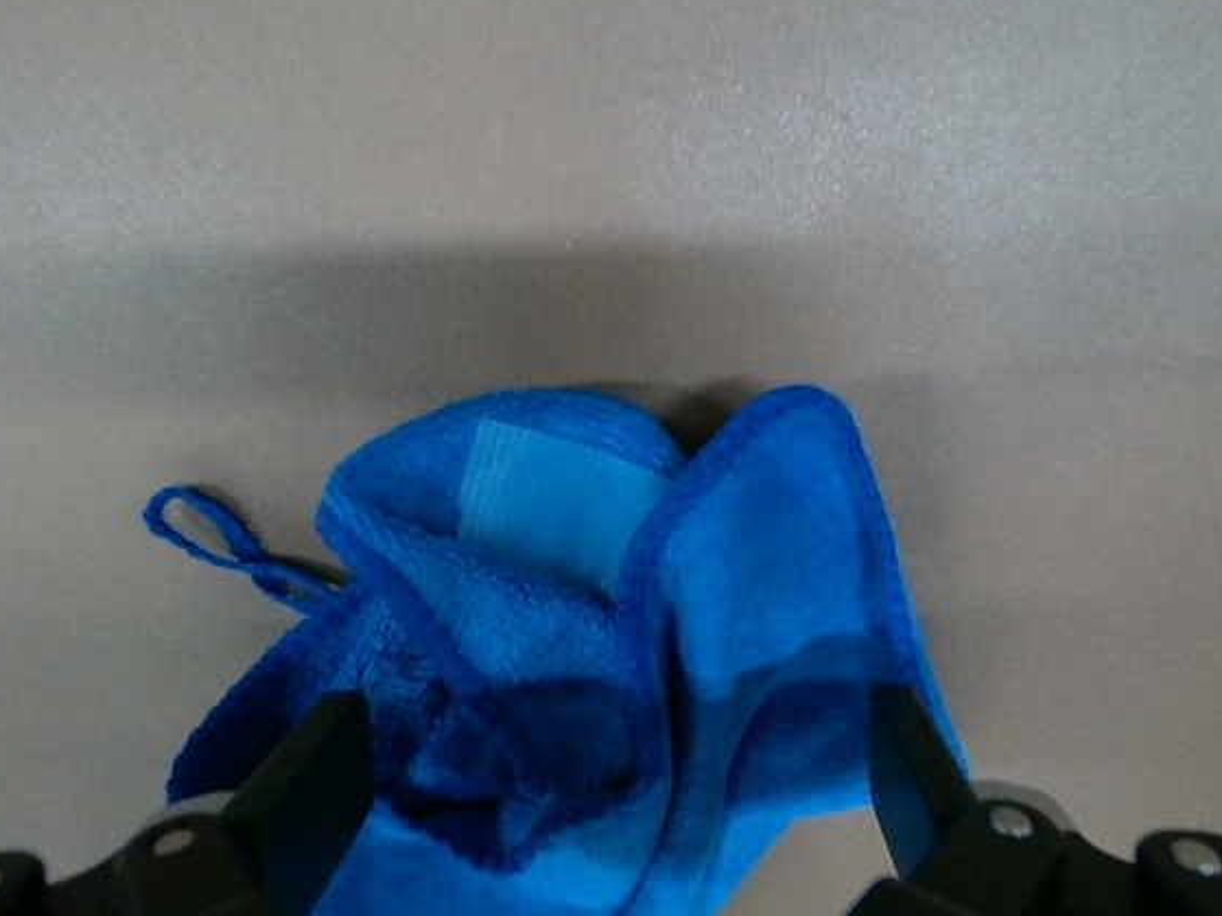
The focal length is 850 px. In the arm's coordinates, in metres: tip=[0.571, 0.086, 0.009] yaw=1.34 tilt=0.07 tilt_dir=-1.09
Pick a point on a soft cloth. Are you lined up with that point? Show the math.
Soft cloth: pixel (606, 630)
Spot straight below the gripper: (620, 702)
Offset right in the image ≈ 0.001 m
Offset up in the image ≈ 0.024 m
Image right, in the arm's axes = (cos(yaw), sin(yaw)) = (cos(1.34), sin(1.34)) = (0.229, 0.973)
Image up, in the arm's axes = (-sin(yaw), cos(yaw)) = (-0.973, 0.229)
Move = offset right × image right + offset up × image up = 0.001 × (0.229, 0.973) + 0.024 × (-0.973, 0.229) = (-0.023, 0.006) m
Goal = tip + move = (0.571, 0.086) + (-0.023, 0.006) = (0.548, 0.092) m
Distance to move = √((-0.023)² + 0.006²) = 0.024 m
Lined up (within 0.02 m)? 0.024 ≥ 0.02, so no
